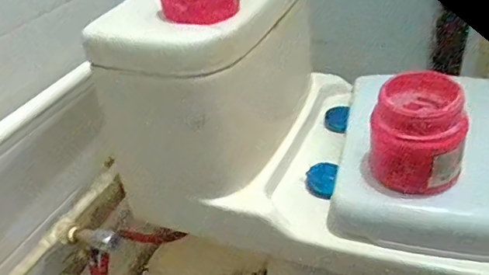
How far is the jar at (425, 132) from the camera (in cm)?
52.7
